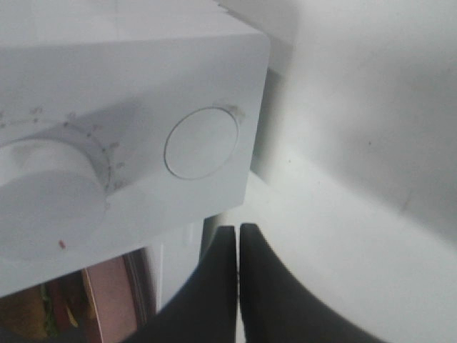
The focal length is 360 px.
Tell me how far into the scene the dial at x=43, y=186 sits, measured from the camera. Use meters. Roughly 0.103m.
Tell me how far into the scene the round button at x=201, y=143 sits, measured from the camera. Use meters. Roughly 0.147m.
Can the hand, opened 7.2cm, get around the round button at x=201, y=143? Yes.
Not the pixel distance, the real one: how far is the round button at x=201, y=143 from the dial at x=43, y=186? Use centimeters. Roughly 6.2cm.
